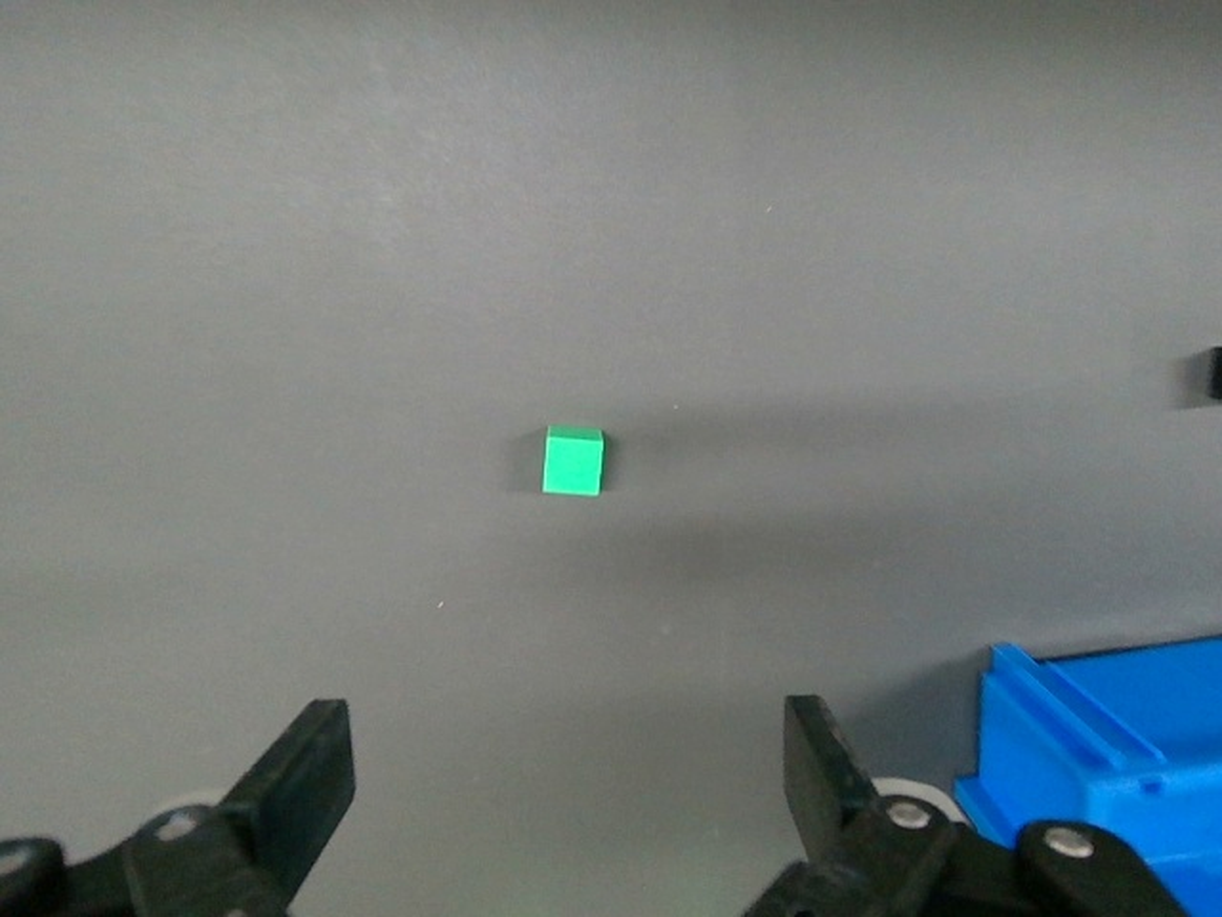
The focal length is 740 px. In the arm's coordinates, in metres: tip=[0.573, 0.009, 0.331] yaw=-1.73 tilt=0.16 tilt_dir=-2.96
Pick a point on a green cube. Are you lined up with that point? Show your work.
Green cube: pixel (575, 447)
Spot straight below the gripper: (573, 449)
Error right in the picture ≈ 0.001 m
Error up in the picture ≈ 0.000 m
Picture right, in the arm's axes = (cos(yaw), sin(yaw)) = (cos(-1.73), sin(-1.73)) = (-0.159, -0.987)
Picture up, in the arm's axes = (-sin(yaw), cos(yaw)) = (0.987, -0.159)
Move = error right * picture right + error up * picture up = 0.001 * (-0.159, -0.987) + 0.000 * (0.987, -0.159) = (0.000, -0.001) m
Goal = tip + move = (0.573, 0.009) + (0.000, -0.001) = (0.573, 0.008) m
Distance to move = sqrt(0.000^2 + (-0.001)^2) = 0.001 m
Lined up (within 0.02 m)? 0.001 < 0.02, so yes
